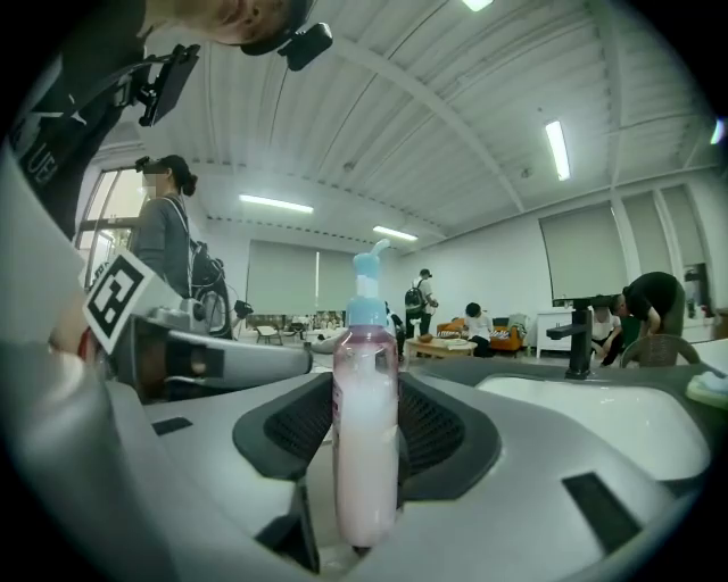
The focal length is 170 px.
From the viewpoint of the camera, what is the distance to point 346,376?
88mm

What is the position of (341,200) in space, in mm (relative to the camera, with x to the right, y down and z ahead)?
(-387, -1524, 2679)

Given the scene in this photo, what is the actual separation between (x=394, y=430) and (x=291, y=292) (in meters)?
4.316

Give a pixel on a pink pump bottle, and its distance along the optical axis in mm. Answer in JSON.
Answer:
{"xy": [364, 443], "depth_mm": 77}

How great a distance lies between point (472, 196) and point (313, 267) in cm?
387.1

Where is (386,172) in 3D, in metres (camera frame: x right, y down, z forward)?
(0.311, -1.742, 2.210)

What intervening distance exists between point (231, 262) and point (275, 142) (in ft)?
9.146

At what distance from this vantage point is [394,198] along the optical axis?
2.868 m

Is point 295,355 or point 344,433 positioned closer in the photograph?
point 344,433

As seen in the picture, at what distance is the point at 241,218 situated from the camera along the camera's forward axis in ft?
10.399

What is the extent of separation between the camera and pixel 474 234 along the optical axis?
352.4 centimetres

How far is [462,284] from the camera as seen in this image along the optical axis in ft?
12.435

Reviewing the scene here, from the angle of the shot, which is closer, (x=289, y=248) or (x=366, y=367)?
(x=366, y=367)

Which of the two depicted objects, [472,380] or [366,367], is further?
[472,380]

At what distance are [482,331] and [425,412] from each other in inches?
112.32

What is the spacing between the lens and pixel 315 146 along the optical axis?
1.698 m

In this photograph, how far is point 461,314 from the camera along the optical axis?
12.393 ft

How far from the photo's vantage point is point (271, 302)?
12.294 ft
